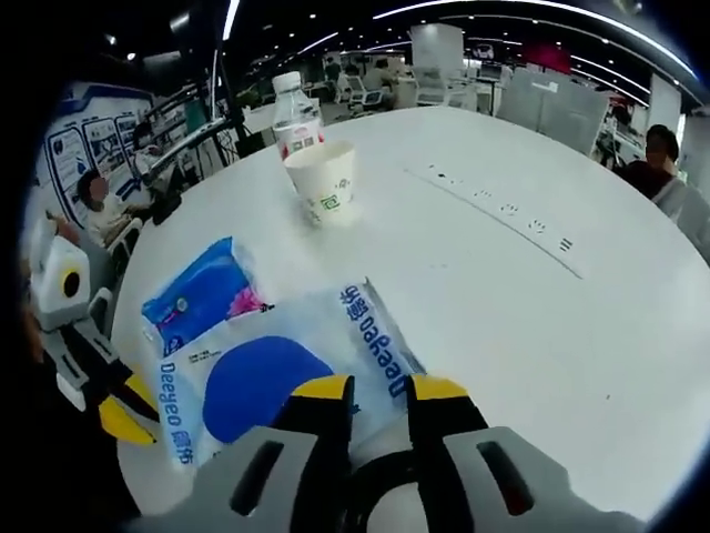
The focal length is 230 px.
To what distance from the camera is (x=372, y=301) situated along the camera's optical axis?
180mm

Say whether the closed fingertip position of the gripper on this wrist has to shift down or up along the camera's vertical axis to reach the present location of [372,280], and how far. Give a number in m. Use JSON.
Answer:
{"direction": "up", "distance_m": 0.047}

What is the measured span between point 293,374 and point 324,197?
170 mm

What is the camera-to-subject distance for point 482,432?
2.22 inches

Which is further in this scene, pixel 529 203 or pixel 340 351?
pixel 529 203

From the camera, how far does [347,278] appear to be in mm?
223

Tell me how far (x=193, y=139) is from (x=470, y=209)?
781mm

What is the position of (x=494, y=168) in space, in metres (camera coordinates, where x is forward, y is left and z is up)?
(0.369, -0.226, 0.193)

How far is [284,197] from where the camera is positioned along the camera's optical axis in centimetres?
35.5

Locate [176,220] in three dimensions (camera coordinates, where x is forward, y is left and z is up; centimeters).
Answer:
(39.6, 45.7, 11.9)

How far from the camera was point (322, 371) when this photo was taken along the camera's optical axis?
0.148 m

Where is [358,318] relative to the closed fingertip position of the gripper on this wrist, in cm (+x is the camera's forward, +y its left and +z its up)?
(4.9, 2.2, 2.0)

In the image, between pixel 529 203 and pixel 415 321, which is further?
pixel 529 203

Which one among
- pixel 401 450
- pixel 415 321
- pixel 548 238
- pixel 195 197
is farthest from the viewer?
pixel 195 197

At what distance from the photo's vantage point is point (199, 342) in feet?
0.528

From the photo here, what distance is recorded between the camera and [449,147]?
45.1 centimetres

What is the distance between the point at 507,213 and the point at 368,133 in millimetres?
456

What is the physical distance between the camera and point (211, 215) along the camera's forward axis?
36.5cm

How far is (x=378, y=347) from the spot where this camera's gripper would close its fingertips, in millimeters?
30

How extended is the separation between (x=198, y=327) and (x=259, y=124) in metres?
2.344

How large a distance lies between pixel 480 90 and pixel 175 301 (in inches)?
159.88

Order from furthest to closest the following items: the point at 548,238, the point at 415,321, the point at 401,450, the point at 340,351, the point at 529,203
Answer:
the point at 529,203 > the point at 548,238 > the point at 415,321 > the point at 340,351 > the point at 401,450

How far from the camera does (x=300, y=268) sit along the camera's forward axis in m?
0.239

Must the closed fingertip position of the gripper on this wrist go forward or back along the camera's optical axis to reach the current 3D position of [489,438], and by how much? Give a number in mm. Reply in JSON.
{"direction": "back", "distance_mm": 75}

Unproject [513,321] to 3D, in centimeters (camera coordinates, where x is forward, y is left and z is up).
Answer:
(17.2, -11.9, -4.3)

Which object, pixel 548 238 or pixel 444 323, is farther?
pixel 548 238

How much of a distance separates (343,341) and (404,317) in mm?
54
